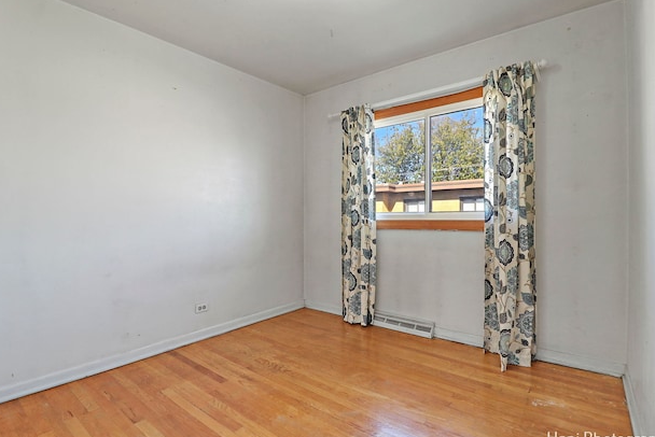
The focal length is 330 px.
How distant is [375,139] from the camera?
11.1 feet

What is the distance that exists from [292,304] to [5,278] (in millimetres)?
2466

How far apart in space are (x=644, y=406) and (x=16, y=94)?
3733 millimetres

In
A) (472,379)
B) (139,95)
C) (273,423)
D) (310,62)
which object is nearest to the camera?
(273,423)

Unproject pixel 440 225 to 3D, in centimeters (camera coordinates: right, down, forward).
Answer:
(100, 6, 296)

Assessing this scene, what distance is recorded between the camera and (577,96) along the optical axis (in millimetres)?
2299

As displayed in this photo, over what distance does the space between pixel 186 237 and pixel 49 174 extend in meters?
1.03

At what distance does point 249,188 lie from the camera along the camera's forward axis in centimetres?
342

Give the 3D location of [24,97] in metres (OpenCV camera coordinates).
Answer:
(-1.87, -0.75, 2.07)

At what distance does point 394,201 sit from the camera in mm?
3315

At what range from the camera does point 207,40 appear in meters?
2.69

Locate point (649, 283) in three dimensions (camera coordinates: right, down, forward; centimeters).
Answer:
(145, 29, 149)

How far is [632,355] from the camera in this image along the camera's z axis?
6.29 ft

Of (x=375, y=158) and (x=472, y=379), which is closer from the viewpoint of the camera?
(x=472, y=379)

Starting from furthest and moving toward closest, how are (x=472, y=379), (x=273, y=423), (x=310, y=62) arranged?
(x=310, y=62) > (x=472, y=379) > (x=273, y=423)

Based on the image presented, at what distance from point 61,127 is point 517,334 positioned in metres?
3.45

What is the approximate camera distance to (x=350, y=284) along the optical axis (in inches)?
133

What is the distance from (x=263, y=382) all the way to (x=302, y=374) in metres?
0.27

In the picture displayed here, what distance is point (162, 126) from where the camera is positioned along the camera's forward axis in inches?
107

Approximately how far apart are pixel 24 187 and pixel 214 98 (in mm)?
1611

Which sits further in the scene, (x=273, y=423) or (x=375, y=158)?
(x=375, y=158)

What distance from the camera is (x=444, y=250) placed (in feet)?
9.62

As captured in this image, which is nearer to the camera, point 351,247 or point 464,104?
point 464,104
